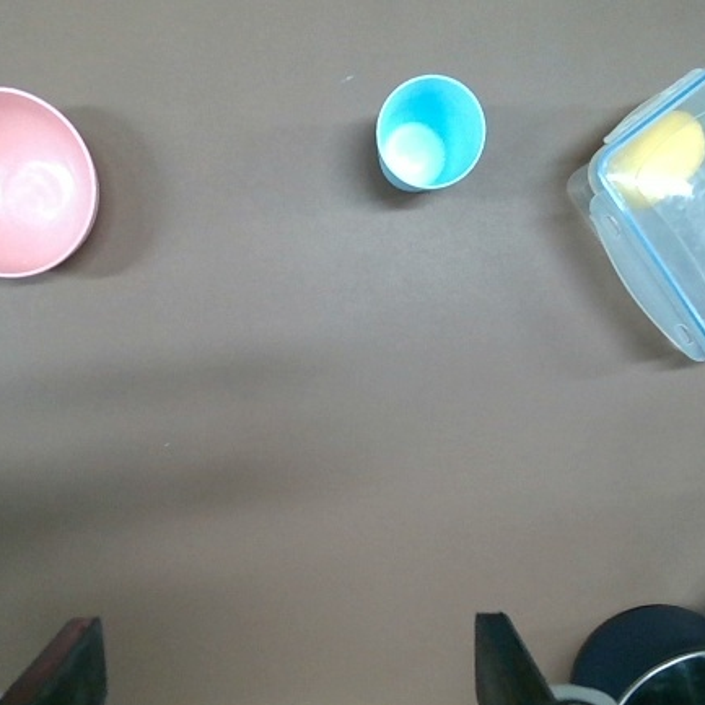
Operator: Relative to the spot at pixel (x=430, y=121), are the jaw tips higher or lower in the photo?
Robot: lower
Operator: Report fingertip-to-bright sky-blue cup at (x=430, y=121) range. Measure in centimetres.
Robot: 44.9
